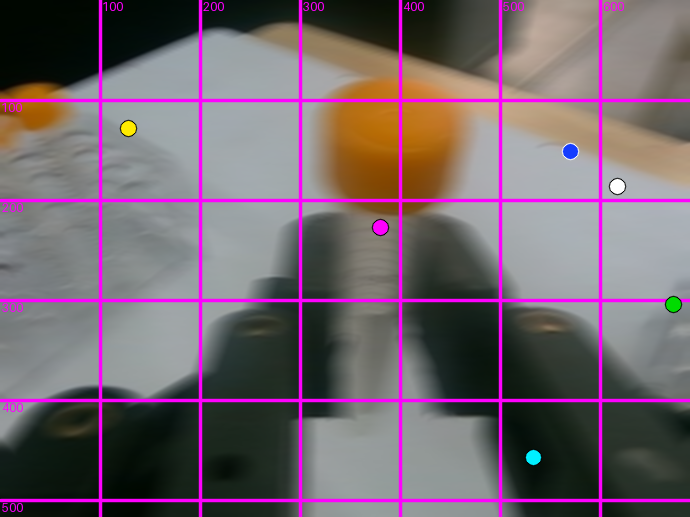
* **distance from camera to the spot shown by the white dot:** 32.9 cm
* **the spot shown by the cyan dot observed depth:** 6.9 cm
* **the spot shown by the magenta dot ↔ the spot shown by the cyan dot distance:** 4.1 cm
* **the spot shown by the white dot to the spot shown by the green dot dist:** 12.5 cm
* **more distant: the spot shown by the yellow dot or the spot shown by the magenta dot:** the spot shown by the yellow dot
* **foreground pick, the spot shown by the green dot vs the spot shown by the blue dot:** the spot shown by the green dot
